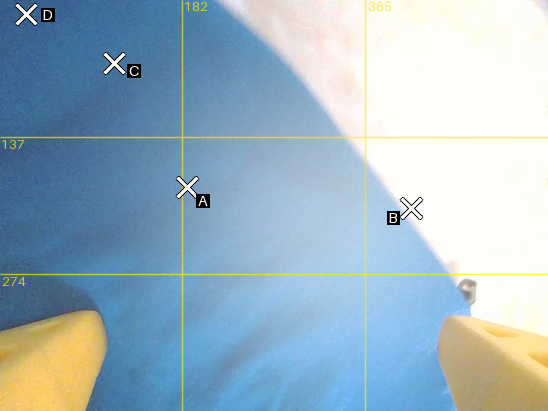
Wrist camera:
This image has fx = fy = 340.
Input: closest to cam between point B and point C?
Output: Comparing point B with point C, the nearer to the camera is point C.
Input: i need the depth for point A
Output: The z-distance from the camera to point A is 104 mm.
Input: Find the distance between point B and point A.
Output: A string stretched from point B to point A would measure 110 mm.
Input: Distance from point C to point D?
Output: Straight-line distance, point D to point C: 20 mm.
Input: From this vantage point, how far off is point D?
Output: The z-distance from the camera to point D is 78 mm.
